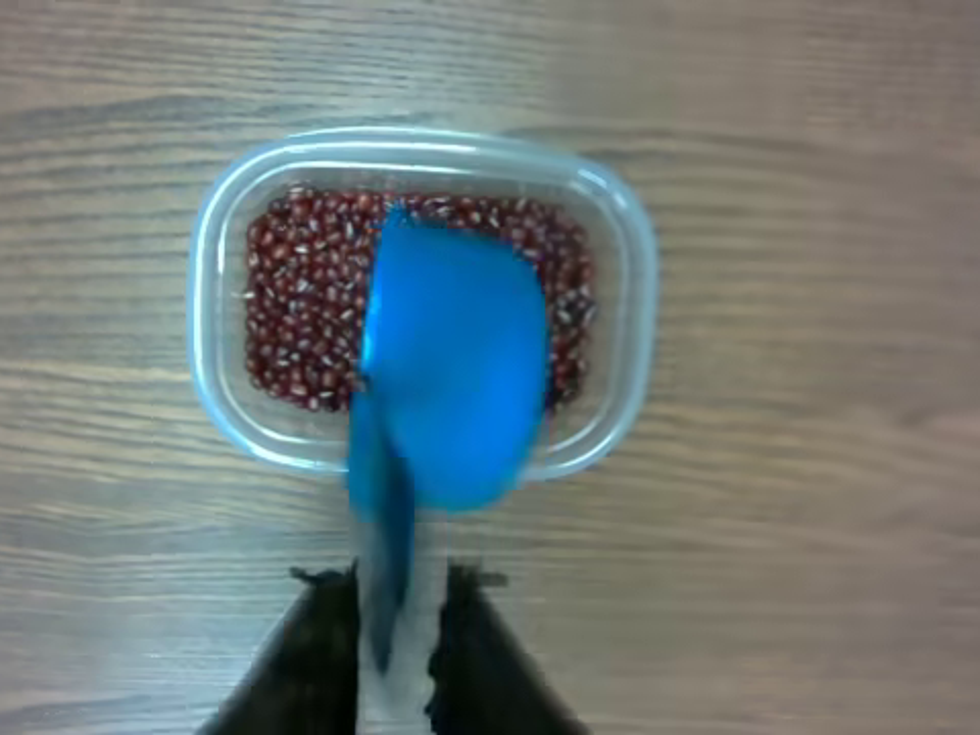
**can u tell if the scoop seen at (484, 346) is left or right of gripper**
Right

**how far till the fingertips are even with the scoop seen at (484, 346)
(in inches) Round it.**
5 inches

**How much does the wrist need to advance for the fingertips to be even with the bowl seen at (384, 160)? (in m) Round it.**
0.15 meters

